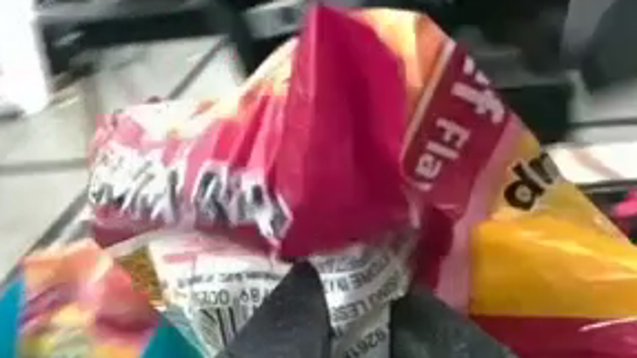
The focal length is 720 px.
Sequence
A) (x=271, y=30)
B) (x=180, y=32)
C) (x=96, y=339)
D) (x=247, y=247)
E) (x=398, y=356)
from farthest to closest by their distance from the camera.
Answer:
(x=180, y=32) > (x=96, y=339) > (x=271, y=30) > (x=247, y=247) > (x=398, y=356)

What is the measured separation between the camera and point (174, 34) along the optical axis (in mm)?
939

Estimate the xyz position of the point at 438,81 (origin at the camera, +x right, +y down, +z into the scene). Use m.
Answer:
(0.016, -0.013, 0.099)

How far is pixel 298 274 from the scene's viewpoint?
9.9cm

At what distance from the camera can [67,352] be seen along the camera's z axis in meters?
0.441

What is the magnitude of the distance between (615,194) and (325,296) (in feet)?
1.708

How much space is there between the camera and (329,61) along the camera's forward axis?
9.3 centimetres

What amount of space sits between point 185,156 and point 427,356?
53mm

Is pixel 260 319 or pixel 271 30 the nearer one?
pixel 260 319

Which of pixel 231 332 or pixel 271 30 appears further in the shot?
pixel 271 30

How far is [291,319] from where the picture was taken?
84 mm

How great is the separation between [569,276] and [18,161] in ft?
11.420

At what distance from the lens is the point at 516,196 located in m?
0.110

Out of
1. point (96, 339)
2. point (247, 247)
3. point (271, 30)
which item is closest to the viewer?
point (247, 247)

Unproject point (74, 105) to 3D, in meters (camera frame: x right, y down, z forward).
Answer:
(-1.338, -0.400, 3.853)

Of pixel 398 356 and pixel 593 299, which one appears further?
pixel 593 299

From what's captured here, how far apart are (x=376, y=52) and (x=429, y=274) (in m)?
0.033

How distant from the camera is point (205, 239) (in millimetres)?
108

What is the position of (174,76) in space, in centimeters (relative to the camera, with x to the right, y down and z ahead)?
(-78.5, -55.2, 384.4)

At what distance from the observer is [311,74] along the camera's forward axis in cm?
9.2

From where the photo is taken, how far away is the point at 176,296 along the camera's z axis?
4.43 inches

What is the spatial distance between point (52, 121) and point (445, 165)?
3881 mm

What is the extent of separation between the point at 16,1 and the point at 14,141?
0.714 meters
